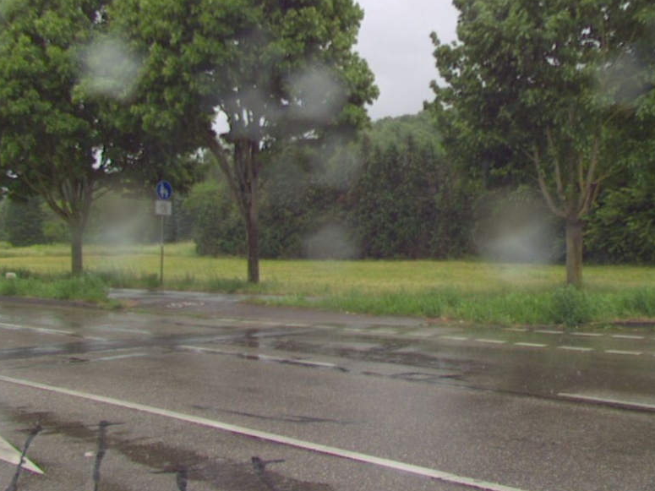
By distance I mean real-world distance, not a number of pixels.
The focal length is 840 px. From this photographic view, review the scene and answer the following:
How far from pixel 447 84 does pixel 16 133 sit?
1494 cm

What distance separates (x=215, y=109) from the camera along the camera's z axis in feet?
74.6

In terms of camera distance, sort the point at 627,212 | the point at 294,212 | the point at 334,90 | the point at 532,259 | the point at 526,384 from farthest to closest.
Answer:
the point at 294,212 > the point at 532,259 > the point at 627,212 > the point at 334,90 > the point at 526,384

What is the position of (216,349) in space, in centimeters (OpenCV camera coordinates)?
(-159, 145, 1214)

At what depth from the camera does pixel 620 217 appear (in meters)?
43.7

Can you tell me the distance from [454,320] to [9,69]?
17763mm

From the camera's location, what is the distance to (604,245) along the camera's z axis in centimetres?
4706

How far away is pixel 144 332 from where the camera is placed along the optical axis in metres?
15.0

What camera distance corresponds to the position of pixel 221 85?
71.5ft

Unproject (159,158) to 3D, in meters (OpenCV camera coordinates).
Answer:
(-5.85, -2.97, 29.34)

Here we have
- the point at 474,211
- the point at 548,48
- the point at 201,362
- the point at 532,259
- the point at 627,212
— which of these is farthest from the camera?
the point at 474,211

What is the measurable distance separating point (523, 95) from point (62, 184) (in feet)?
62.7

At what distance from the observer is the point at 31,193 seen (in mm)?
36353

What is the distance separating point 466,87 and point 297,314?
7.25m

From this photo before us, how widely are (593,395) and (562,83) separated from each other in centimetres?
727

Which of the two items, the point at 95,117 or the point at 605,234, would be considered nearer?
the point at 95,117

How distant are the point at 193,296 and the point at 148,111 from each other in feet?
16.9

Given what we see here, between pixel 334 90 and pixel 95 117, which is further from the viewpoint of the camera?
pixel 95 117

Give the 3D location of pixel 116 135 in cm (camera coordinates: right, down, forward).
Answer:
(-714, -361, 2843)

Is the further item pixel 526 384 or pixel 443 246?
pixel 443 246

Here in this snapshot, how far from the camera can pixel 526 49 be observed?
1902cm

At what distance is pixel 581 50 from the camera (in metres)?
21.4

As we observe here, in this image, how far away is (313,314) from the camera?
18.3 m
